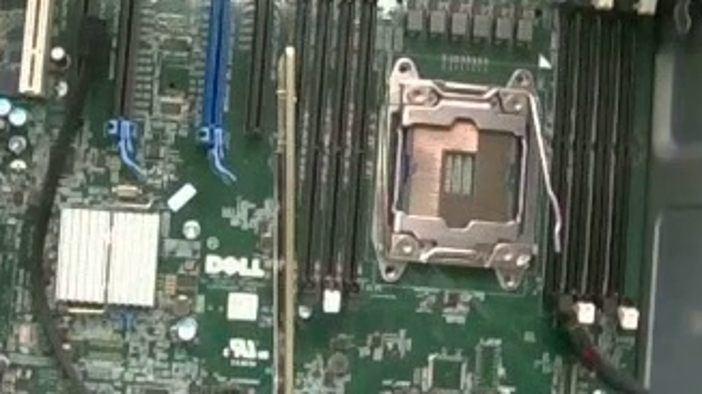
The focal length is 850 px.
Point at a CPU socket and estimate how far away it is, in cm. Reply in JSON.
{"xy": [457, 169], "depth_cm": 39.2}
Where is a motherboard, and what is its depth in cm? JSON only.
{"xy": [384, 48], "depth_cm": 39.6}
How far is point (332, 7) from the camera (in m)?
0.392
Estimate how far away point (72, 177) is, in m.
0.387
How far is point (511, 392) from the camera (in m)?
0.392
